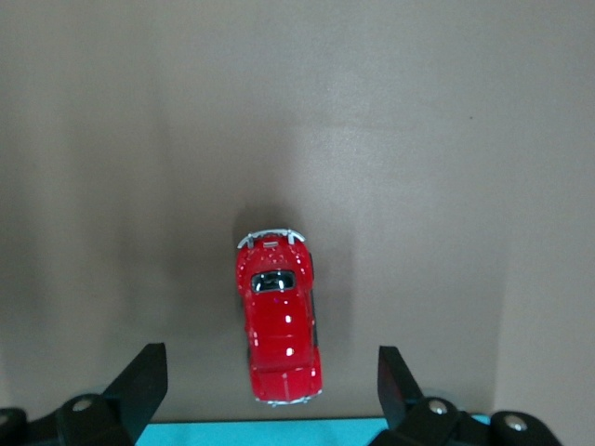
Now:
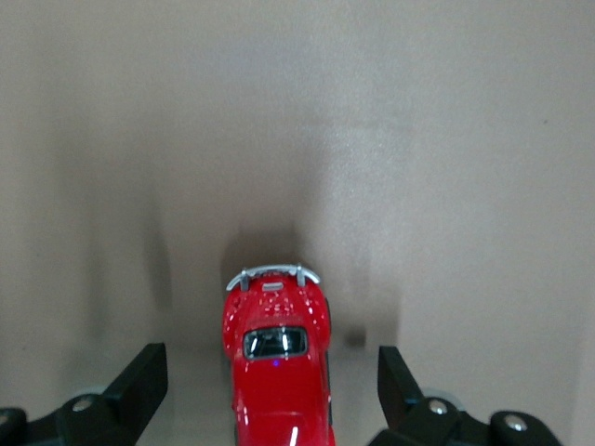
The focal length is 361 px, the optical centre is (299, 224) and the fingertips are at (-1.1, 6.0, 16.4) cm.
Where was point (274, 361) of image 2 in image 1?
[273, 296]
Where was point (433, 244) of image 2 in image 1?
[389, 212]
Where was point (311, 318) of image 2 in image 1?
[299, 266]
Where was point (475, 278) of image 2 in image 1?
[421, 236]
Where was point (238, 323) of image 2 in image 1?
[247, 270]
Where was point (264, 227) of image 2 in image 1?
[263, 202]
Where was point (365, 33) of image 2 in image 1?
[333, 57]
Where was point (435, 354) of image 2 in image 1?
[393, 294]
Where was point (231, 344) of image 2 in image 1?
[242, 285]
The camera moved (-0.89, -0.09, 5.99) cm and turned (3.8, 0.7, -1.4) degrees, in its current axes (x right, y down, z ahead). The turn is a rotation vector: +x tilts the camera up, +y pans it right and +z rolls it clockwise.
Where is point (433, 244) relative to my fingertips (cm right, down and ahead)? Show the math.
Same point in image 1: (389, 212)
Lens distortion: small
Without the rotation = (389, 212) rotated by (-3.8, -0.7, 1.4) degrees = (384, 238)
Parallax in x = 384 - 433 = -49 px
Pixels from centre = 384 - 299 = 85 px
Depth = (focal length * move right - pixels from centre * move ahead) / parallax = (361 * (-0.89) - 85 * 5.99) / (-49) = (-321.29 - 509.15) / (-49) = -830.44 / (-49) = 16.9 cm
Right of the camera = (x - centre x) * depth / focal length = (433 - 299) * 16.9 / 361 = 6.3 cm
Down from the camera = (y - centre y) * depth / focal length = (244 - 224) * 16.9 / 361 = 0.9 cm
From the fingertips = (right, down, depth) - fingertips = (6.3, 0.9, 16.9) - (-1.1, 6.0, 16.4) = (7.4, -5.1, 0.5) cm
If I closed now, would that point be between the fingertips? no
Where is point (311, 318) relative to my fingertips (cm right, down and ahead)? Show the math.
Same point in image 1: (299, 266)
Lens distortion: small
Without the rotation = (299, 266) rotated by (-3.8, -0.7, 1.4) degrees = (293, 290)
Parallax in y = 290 - 318 = -28 px
Pixels from centre = 290 - 224 = 66 px
Depth = (focal length * move down - pixels from centre * move ahead) / parallax = (361 * (-0.09) - 66 * 5.99) / (-28) = (-32.49 - 395.34) / (-28) = -427.83 / (-28) = 15.3 cm
Right of the camera = (x - centre x) * depth / focal length = (311 - 299) * 15.3 / 361 = 0.5 cm
Down from the camera = (y - centre y) * depth / focal length = (318 - 224) * 15.3 / 361 = 4.0 cm
From the fingertips = (right, down, depth) - fingertips = (0.5, 4.0, 15.3) - (-1.1, 6.0, 16.4) = (1.6, -2.0, -1.1) cm
If I closed now, would that point be between the fingertips? no
